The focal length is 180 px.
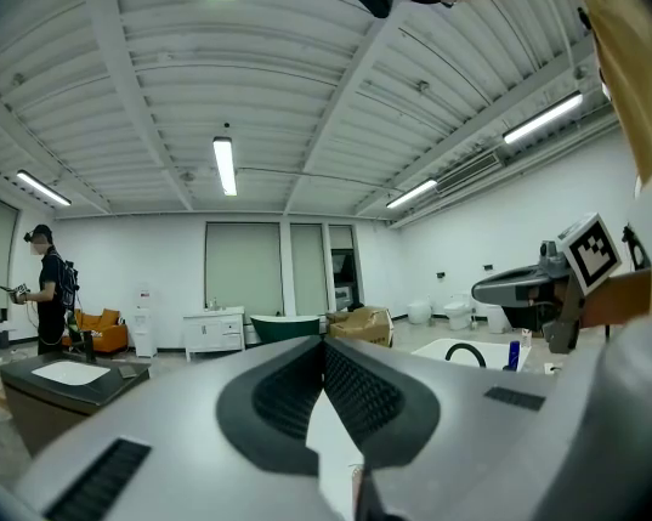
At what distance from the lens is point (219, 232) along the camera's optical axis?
3290mm

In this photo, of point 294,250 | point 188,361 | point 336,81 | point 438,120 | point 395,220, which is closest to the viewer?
point 336,81

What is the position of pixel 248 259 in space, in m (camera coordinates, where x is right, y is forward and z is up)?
(-1.545, 3.470, 0.013)

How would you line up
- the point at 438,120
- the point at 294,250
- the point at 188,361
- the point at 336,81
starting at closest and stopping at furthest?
the point at 336,81 < the point at 438,120 < the point at 188,361 < the point at 294,250

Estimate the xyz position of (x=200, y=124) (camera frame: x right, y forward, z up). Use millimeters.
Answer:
(-1309, 1388, 1413)

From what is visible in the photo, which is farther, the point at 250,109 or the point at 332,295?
the point at 332,295

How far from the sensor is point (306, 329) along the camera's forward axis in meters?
3.063

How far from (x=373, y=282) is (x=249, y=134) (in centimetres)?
388.7

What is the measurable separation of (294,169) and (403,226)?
11.583 ft

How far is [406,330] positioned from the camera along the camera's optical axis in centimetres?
352.0

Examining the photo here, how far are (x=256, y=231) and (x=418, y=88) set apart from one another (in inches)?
138.05

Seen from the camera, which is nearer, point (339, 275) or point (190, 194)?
point (190, 194)

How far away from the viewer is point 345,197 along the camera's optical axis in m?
3.619

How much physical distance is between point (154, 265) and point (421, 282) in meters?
5.907

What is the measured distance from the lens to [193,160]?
1.891m

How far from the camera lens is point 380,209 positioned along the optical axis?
14.003 feet

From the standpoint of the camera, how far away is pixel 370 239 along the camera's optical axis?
14.948 feet

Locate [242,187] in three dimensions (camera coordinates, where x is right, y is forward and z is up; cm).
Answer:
(-141.1, 276.7, 122.0)

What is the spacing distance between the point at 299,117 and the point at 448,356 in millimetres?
2287

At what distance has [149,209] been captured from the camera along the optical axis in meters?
2.533

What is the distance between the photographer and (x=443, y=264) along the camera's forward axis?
383.0 cm

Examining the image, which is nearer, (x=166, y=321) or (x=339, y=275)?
(x=166, y=321)

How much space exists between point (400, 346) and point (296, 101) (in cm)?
358.8
